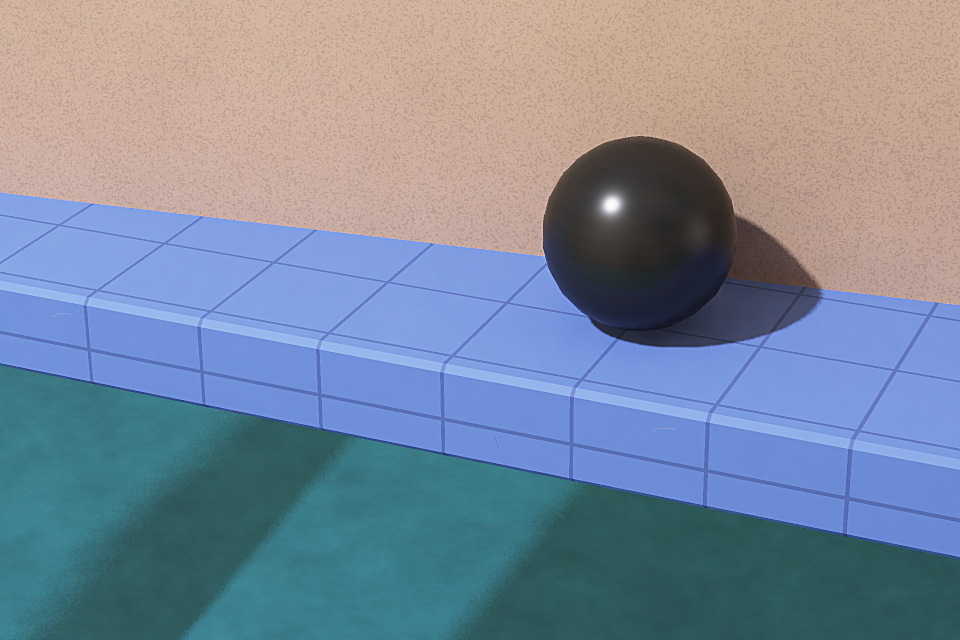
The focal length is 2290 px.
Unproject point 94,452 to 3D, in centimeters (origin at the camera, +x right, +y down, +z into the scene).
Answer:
(-36.3, 12.5, 215.9)

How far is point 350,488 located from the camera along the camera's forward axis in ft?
6.862

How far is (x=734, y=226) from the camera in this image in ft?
2.167

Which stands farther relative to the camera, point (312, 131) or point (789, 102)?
point (312, 131)

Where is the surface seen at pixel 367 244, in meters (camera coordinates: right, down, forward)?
(-0.036, -0.024, 0.736)

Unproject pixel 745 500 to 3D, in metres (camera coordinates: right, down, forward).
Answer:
(0.073, 0.050, 0.632)

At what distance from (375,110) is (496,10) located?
0.054 m

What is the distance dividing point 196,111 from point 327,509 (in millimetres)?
1335

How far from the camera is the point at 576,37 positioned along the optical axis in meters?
0.693

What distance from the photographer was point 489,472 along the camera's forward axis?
2117mm

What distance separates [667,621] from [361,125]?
121.2cm

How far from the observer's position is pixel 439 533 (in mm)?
2017

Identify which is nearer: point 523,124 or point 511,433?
point 511,433

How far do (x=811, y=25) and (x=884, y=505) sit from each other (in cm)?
14.7

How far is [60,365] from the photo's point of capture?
28.11 inches

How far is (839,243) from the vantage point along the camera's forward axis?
694mm

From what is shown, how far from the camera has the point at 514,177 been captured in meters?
0.718

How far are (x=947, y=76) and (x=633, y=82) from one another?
94 mm

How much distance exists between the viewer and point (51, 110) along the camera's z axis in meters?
0.761

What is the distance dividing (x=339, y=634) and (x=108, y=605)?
7.92 inches
